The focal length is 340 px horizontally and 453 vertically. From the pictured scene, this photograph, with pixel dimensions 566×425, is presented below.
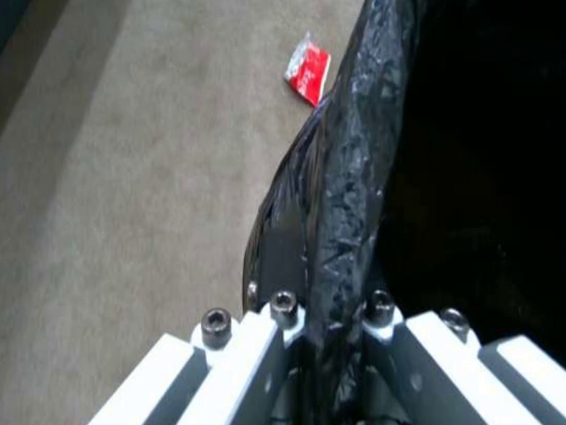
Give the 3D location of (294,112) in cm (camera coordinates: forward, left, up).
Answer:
(78.2, -2.8, 17.1)

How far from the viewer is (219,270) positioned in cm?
58.0

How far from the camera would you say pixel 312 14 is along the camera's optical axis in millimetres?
974

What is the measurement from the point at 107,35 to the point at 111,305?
54.6cm

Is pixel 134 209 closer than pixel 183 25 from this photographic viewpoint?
Yes

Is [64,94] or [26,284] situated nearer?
[26,284]

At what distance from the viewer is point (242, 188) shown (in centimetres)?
66.6

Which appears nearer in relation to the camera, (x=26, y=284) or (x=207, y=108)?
(x=26, y=284)

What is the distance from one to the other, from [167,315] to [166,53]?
0.510 m

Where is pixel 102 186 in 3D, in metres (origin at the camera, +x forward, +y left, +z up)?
(0.625, 0.334, 0.036)

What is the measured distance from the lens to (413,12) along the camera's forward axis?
0.102 m

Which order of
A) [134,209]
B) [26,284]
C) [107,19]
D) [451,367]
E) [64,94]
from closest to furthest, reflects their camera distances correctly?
[451,367], [26,284], [134,209], [64,94], [107,19]

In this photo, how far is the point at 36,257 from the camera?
0.547 m

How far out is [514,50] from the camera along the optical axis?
0.174m

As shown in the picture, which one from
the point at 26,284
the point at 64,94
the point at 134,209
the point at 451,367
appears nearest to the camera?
the point at 451,367

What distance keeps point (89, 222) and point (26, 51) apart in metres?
0.408

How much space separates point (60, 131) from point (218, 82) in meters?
0.337

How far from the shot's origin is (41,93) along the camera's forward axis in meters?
0.708

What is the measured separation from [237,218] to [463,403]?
1.905 feet

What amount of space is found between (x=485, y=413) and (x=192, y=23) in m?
0.952

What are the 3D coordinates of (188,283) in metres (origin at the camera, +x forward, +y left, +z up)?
(0.563, 0.158, -0.089)

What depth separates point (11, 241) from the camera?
0.553 m

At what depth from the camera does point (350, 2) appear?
103.3 cm
